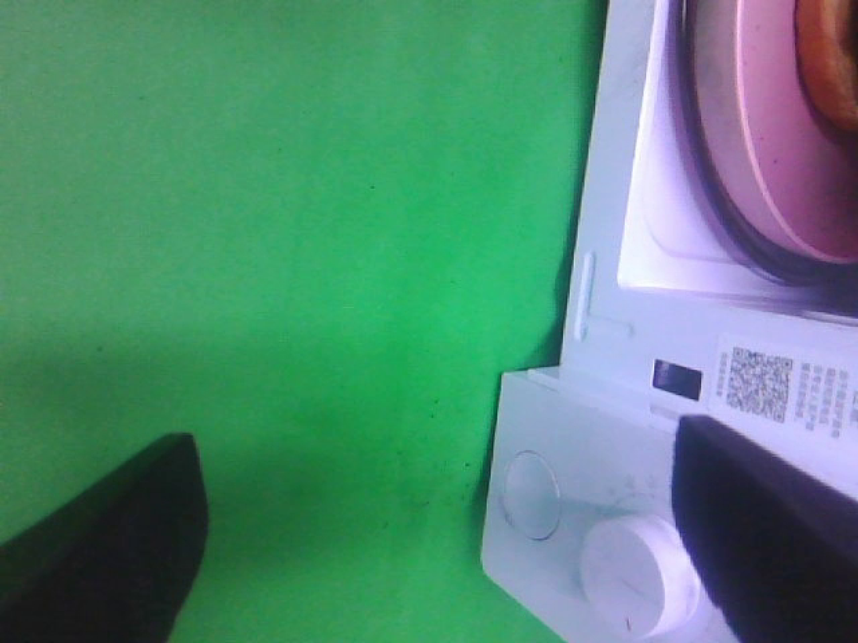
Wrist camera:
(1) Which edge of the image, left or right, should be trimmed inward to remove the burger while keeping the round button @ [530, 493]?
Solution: Right
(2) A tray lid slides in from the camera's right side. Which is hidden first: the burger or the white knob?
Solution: The burger
